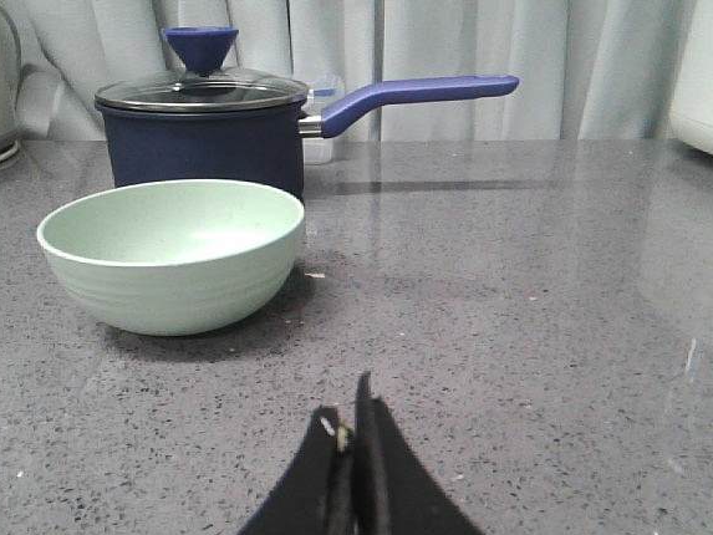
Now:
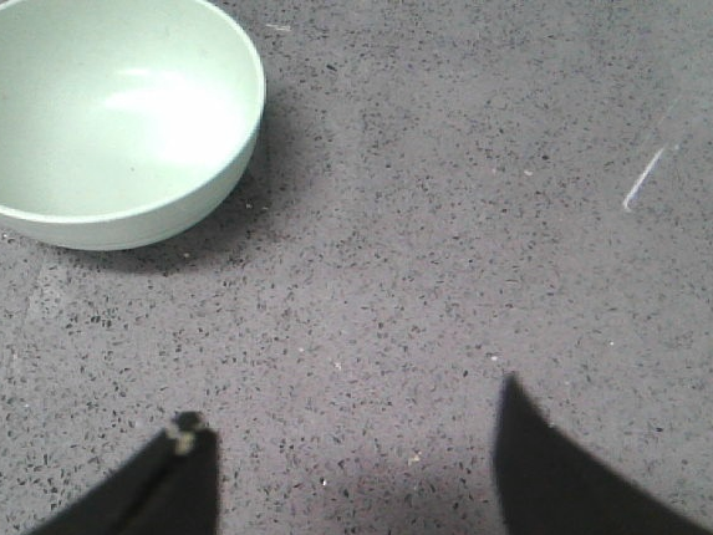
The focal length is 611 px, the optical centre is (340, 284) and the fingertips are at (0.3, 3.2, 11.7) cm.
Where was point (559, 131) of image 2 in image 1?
[554, 277]
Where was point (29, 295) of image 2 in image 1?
[88, 377]
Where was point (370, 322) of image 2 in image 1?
[401, 386]
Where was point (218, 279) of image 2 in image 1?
[259, 363]
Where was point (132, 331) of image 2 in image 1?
[177, 396]
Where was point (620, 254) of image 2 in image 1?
[632, 340]
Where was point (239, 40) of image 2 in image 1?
[286, 202]
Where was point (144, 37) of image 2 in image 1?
[213, 221]
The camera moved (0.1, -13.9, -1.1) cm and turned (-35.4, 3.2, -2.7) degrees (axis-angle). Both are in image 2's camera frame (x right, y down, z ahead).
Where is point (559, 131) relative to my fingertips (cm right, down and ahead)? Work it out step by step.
In image 1: (554, 277)
Lens distortion: small
Without the rotation = (554, 277) rotated by (35.4, -3.2, 2.7) degrees = (569, -143)
Parallax in y = -143 - 131 = -274 px
Pixels from centre = -143 - 284 = -427 px
Depth = (focal length * move down - pixels from centre * move ahead) / parallax = (611 * (-13.9) - (-427) * (-1.1)) / (-274) = (-8492.9 - 469.7) / (-274) = -8962.6 / (-274) = 32.7 cm
Right of the camera = (x - centre x) * depth / focal length = (559 - 340) * 32.7 / 611 = 11.7 cm
Down from the camera = (y - centre y) * depth / focal length = (131 - 284) * 32.7 / 611 = -8.2 cm
Offset = (right, down, depth) - fingertips = (11.7, -8.2, 32.7) - (0.3, 3.2, 11.7) = (11.4, -11.4, 21.0) cm
Between the fingers? no
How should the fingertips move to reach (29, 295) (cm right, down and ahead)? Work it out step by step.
In image 1: (88, 377)
Lens distortion: small
Without the rotation = (88, 377) rotated by (35.4, -3.2, 2.7) degrees = (19, -43)
Parallax in y = -43 - 295 = -338 px
Pixels from centre = -43 - 284 = -327 px
Depth = (focal length * move down - pixels from centre * move ahead) / parallax = (611 * (-13.9) - (-327) * (-1.1)) / (-338) = (-8492.9 - 359.7) / (-338) = -8852.6 / (-338) = 26.2 cm
Right of the camera = (x - centre x) * depth / focal length = (29 - 340) * 26.2 / 611 = -13.3 cm
Down from the camera = (y - centre y) * depth / focal length = (295 - 284) * 26.2 / 611 = 0.5 cm
Offset = (right, down, depth) - fingertips = (-13.3, 0.5, 26.2) - (0.3, 3.2, 11.7) = (-13.6, -2.7, 14.5) cm
Between the fingers? no
